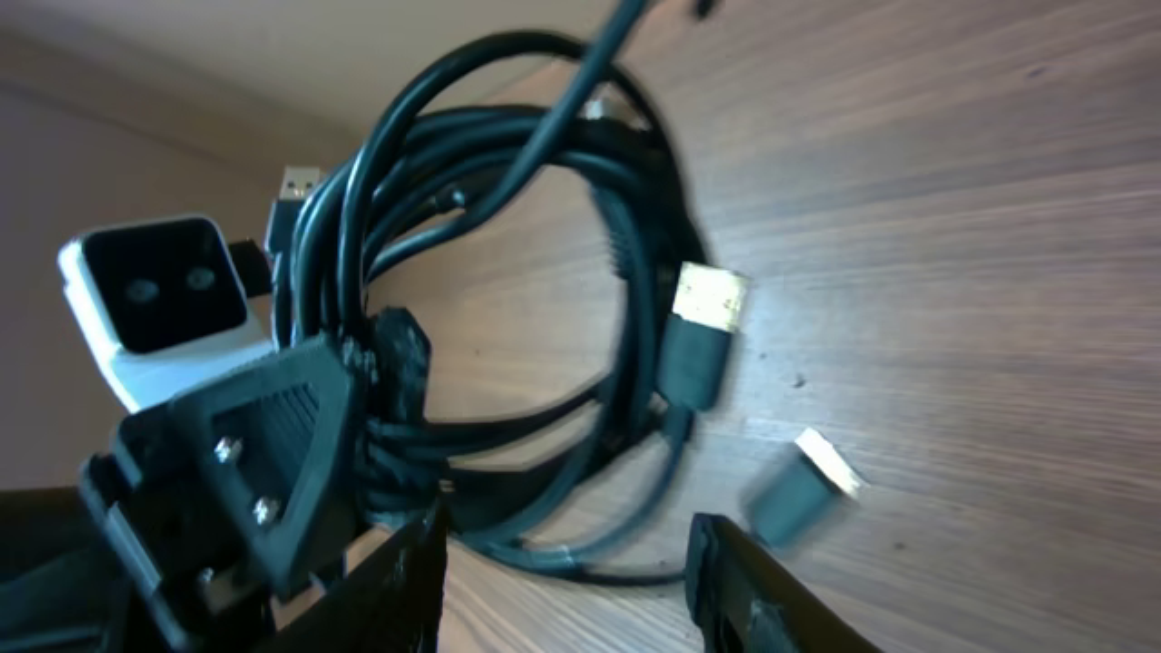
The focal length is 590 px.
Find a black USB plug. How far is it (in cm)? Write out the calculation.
Pixel: (712, 289)
Edges: (680, 407), (717, 269)
Span in the image = √((717 − 680)² + (407 − 269)²) = 143 px
Actual span ≈ 3.4 cm
Depth = focal length × actual span / span in the image = 590 × 3.4 / 143 = 14.0 cm
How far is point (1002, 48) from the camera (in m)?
0.32
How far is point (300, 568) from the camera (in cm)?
16.4
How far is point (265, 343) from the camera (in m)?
0.21
